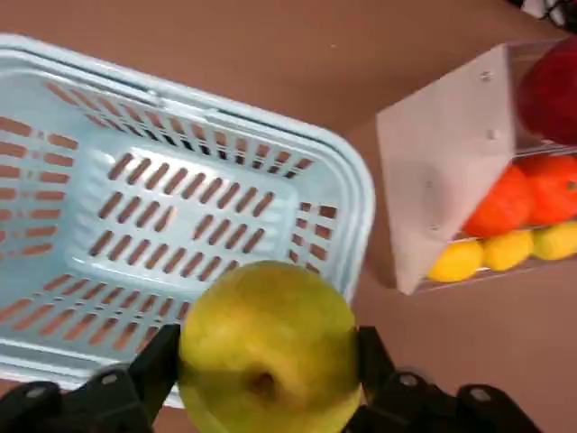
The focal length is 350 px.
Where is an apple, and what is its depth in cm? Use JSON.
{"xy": [267, 351], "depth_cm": 12.3}
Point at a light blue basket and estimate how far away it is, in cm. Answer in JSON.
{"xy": [147, 185], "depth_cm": 41.5}
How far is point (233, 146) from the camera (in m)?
0.32
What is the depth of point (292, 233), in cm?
38.3
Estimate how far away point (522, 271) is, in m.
0.52
